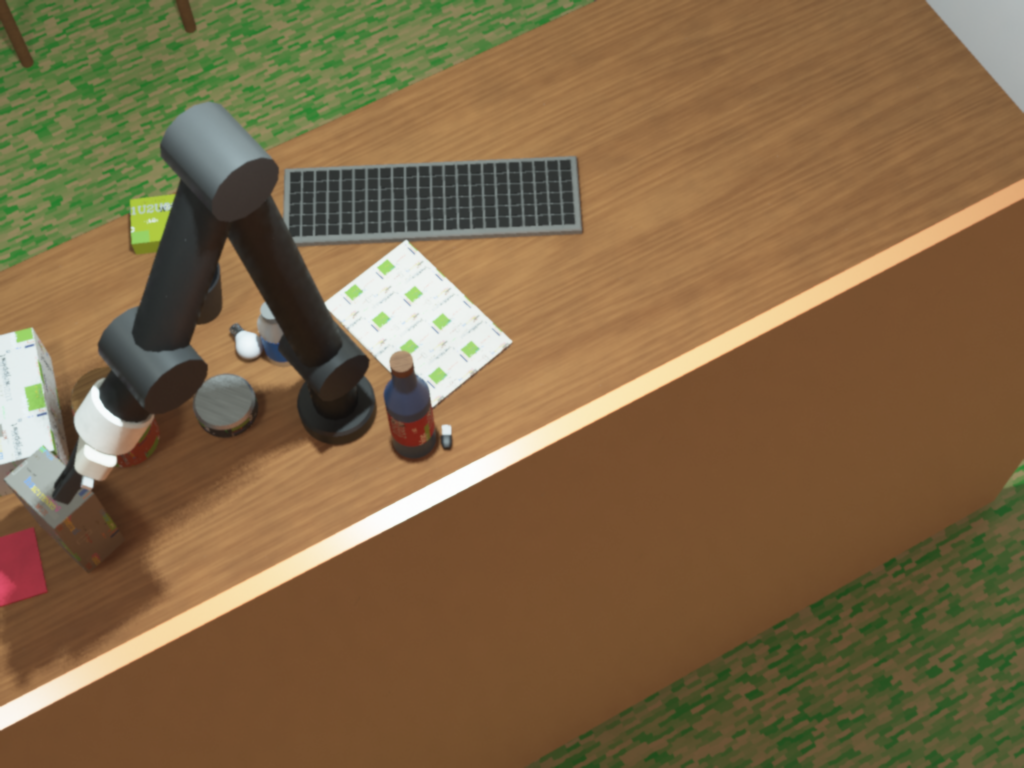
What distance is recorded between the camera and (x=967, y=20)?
2357 millimetres

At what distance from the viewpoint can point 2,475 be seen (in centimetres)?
202.8

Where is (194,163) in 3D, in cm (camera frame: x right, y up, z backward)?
(-30.7, 21.3, -149.4)

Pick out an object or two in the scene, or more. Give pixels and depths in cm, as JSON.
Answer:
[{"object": "book", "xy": [418, 321], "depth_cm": 217.8}, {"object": "bulb", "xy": [246, 342], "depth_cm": 213.7}]

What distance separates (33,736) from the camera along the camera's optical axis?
59.55 inches

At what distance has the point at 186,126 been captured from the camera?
4.928ft

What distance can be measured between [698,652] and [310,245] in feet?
3.544

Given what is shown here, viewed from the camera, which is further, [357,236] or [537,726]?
[537,726]

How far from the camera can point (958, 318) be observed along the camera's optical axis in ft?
6.386

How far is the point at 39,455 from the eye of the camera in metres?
1.926

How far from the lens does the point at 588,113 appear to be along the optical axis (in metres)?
2.346

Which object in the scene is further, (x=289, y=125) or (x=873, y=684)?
(x=289, y=125)

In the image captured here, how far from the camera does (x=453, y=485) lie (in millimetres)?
1562

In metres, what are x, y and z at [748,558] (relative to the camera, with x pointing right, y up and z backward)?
(0.369, -0.272, -2.408)

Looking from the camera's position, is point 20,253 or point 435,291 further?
point 20,253

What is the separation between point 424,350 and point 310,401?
178 millimetres

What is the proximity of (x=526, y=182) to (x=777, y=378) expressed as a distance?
64.2 cm

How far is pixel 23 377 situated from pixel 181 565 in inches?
12.94
